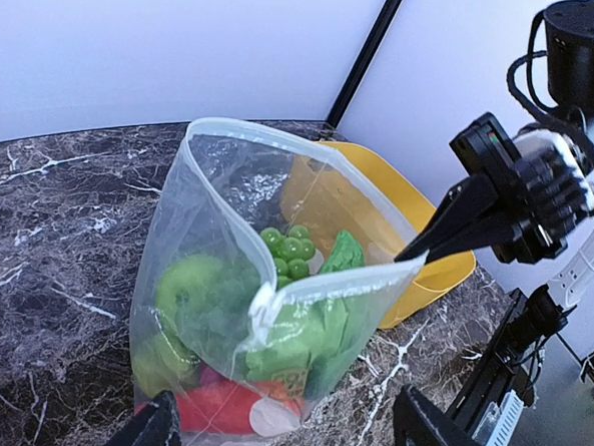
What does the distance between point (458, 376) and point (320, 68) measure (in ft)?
2.585

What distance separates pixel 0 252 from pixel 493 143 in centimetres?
49.7

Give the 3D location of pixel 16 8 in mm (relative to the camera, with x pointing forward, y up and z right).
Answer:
(322, 327, -417)

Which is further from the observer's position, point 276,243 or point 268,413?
point 276,243

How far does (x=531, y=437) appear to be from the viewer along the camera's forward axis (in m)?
0.402

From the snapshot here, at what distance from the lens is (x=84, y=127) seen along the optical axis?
1.811ft

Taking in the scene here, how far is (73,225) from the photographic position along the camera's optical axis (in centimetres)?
38.4

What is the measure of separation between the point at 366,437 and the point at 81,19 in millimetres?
722

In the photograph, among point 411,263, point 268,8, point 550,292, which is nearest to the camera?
point 411,263

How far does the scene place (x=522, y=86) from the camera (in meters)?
0.646

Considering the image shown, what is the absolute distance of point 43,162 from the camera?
0.431m

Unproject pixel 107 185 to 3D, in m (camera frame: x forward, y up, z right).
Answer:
(0.458, 0.056, -0.282)

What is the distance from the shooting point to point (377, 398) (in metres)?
0.381

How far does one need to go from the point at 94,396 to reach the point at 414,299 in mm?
370

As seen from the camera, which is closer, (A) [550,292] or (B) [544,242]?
(B) [544,242]

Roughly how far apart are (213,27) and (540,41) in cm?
71.9

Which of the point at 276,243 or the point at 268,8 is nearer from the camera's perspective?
the point at 276,243

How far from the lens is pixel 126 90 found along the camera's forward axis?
0.564m

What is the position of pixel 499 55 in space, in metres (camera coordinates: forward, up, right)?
(0.667, 0.402, 0.494)

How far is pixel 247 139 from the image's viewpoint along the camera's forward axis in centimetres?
25.2

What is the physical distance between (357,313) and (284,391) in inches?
2.25

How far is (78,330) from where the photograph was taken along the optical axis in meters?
0.295

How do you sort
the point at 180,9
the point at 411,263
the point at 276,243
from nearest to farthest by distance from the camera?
the point at 411,263 → the point at 276,243 → the point at 180,9
